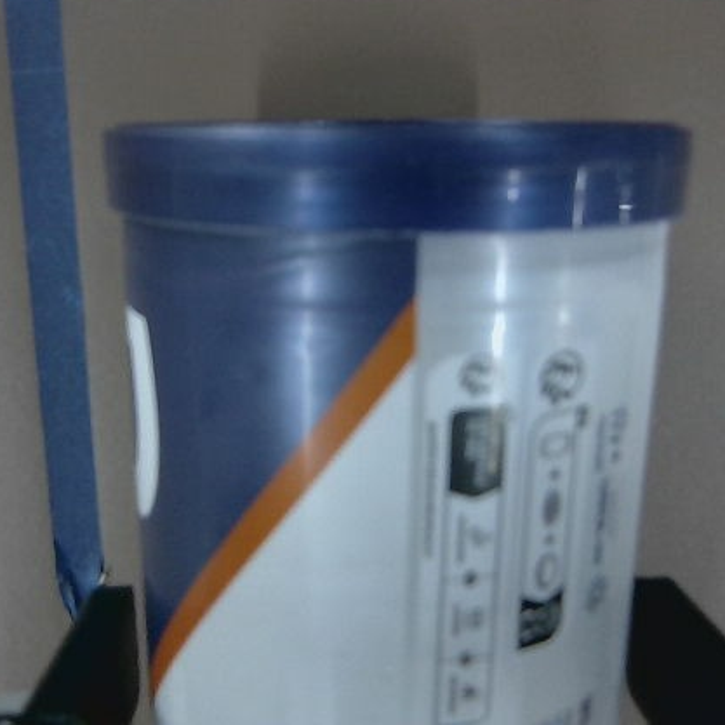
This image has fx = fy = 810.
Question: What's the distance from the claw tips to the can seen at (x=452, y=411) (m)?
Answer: 0.088 meters

